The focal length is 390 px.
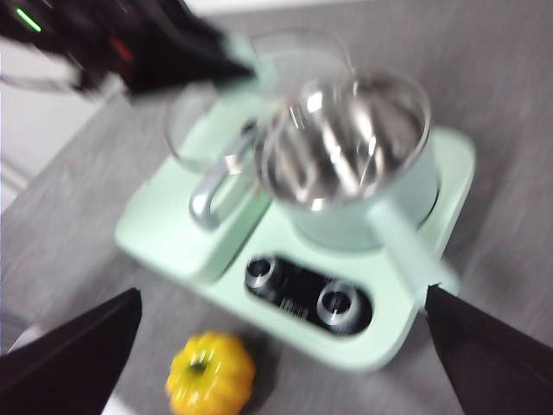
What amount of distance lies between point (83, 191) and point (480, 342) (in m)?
0.745

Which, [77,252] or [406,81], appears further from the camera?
[77,252]

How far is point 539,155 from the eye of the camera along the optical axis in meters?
0.400

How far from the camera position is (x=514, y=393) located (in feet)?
0.267

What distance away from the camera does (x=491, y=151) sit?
0.423 meters

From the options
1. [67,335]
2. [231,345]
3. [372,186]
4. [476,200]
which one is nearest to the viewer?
[67,335]

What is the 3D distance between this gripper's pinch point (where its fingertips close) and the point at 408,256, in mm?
167

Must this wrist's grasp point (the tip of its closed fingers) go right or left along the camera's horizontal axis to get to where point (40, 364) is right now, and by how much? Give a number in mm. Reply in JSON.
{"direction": "left", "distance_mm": 50}

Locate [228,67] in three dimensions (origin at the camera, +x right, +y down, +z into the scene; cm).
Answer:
(-3.9, -9.9, 27.8)

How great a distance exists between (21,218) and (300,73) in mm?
591

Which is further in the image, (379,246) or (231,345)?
(231,345)

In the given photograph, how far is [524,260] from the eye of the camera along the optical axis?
0.349 m

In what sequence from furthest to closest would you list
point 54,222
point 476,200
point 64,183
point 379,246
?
point 64,183, point 54,222, point 476,200, point 379,246

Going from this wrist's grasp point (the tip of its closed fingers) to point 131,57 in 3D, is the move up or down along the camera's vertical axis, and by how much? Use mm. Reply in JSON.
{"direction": "up", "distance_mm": 130}

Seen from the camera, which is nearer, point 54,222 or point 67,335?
point 67,335

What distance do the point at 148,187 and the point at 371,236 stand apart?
294 millimetres

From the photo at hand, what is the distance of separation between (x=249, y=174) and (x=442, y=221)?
0.196 meters

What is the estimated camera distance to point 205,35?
278 millimetres

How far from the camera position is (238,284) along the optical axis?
389 millimetres

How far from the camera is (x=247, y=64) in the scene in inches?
11.13

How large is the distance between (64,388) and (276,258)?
0.986 ft

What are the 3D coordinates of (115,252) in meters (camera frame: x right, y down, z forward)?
(-0.249, 0.069, 0.579)

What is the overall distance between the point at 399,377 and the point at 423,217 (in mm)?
139

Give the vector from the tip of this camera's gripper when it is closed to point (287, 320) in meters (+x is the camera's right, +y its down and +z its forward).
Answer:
(0.002, 0.072, 0.223)

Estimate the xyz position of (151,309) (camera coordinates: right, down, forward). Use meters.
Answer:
(-0.165, 0.130, 0.490)

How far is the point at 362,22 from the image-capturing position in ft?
2.205

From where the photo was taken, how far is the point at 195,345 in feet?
1.246
